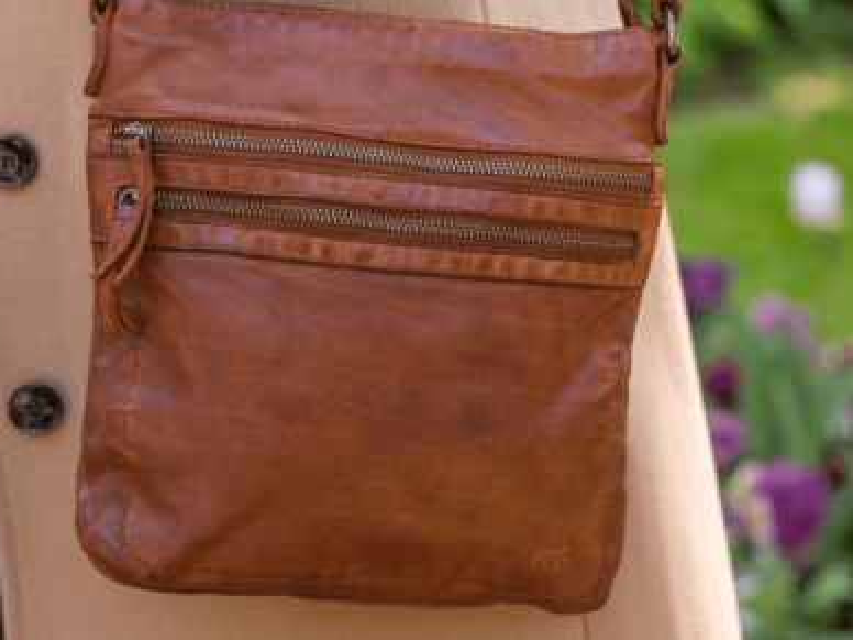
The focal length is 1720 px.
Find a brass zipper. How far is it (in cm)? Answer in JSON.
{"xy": [385, 155], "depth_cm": 76.4}
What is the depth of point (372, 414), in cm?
75.9
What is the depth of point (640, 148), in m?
0.79
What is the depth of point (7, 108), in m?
0.82
